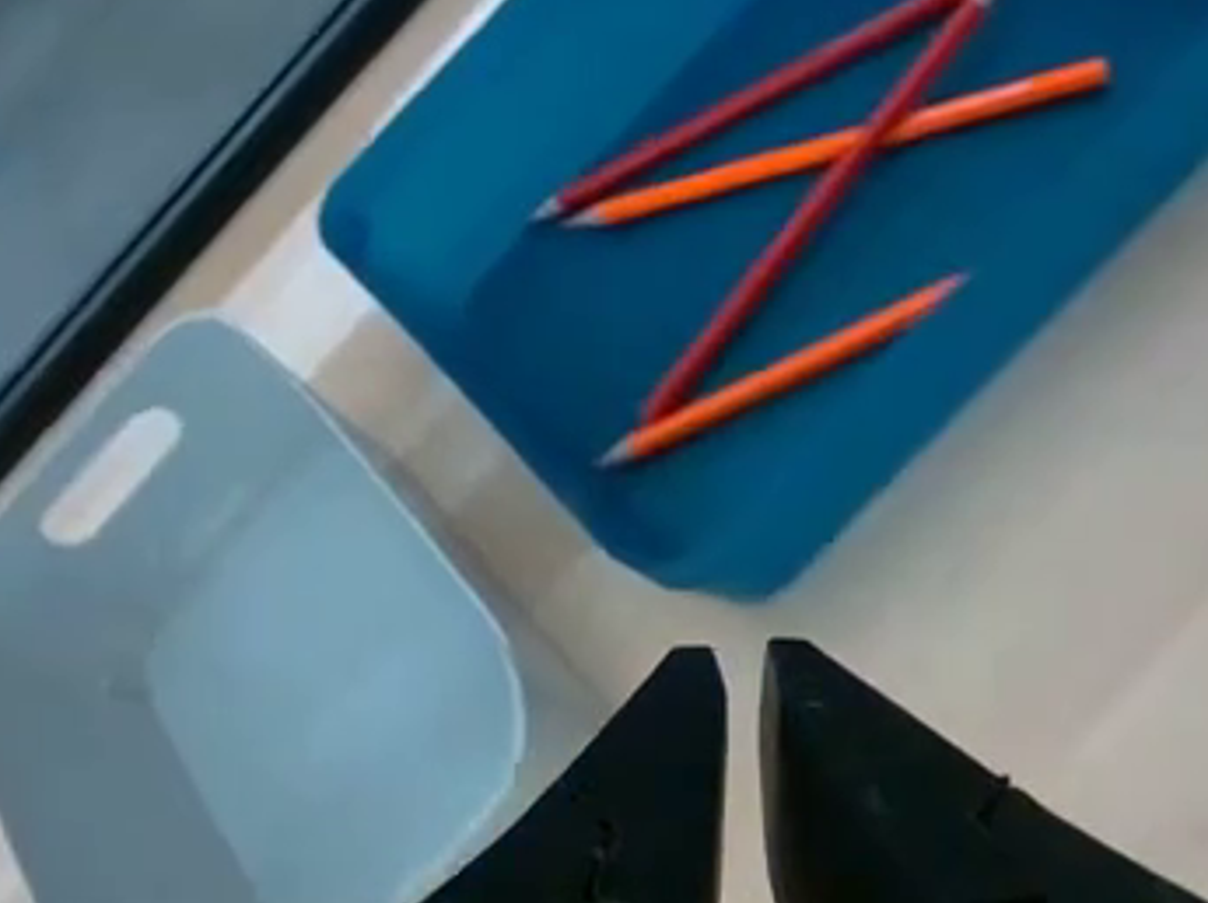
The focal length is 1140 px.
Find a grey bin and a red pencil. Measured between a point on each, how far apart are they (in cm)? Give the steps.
Grey bin: at (267, 722), depth ≈ 37.8 cm
Red pencil: at (898, 106), depth ≈ 34.3 cm
Gap across the image ≈ 28.0 cm
Depth gap = 37.8 − 34.3 = 3.5 cm
Distance = √(gap across the image² + depth gap²) = √(28.0² + 3.5²) = 28.2 cm
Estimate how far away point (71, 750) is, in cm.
35.4
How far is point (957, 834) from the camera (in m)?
0.069
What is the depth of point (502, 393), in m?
0.383
